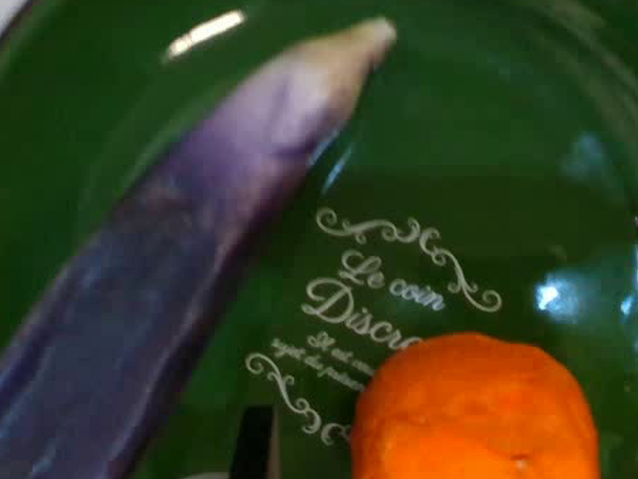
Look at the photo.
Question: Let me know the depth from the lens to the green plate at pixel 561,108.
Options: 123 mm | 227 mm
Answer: 227 mm

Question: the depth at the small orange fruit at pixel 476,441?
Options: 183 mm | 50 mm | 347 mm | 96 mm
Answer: 183 mm

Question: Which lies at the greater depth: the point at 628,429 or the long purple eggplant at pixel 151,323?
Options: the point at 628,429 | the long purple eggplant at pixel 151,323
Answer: the point at 628,429

